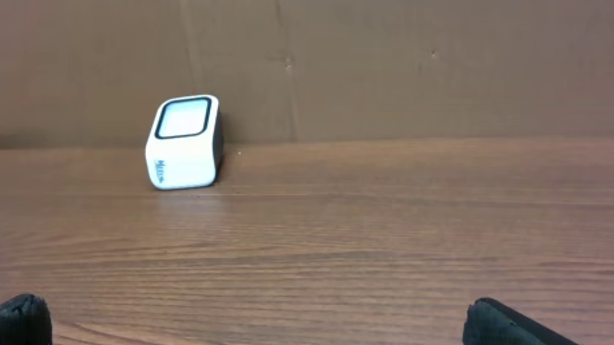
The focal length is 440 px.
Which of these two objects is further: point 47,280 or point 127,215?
point 127,215

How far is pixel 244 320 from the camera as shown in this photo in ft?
1.134

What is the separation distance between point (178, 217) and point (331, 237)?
18.3cm

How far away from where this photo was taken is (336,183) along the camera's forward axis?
52.8 cm

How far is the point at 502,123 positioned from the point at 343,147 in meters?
0.207

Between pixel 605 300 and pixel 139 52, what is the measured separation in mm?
630

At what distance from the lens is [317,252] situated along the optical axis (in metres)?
0.415

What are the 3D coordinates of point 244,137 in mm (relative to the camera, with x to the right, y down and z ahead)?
(-100, -56, 677)

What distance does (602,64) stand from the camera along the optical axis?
1.759ft

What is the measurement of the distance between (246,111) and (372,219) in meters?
0.292

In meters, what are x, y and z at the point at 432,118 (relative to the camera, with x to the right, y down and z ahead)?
(0.168, -0.073, 0.604)

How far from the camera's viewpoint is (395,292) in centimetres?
36.1

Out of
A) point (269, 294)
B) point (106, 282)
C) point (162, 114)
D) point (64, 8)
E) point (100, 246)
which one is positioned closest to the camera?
point (269, 294)

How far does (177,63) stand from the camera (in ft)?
2.105

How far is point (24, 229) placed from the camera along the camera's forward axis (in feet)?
1.650

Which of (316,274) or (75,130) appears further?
(75,130)

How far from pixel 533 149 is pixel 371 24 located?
0.823 feet

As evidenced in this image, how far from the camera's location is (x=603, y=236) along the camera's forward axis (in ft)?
1.317

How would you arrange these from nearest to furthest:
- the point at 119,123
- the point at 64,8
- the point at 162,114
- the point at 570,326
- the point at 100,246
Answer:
the point at 570,326 → the point at 100,246 → the point at 162,114 → the point at 64,8 → the point at 119,123

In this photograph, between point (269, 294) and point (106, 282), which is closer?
point (269, 294)

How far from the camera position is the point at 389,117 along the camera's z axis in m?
0.616

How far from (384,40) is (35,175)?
56.2 centimetres

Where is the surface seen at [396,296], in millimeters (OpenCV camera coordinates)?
(70, 98, 358)
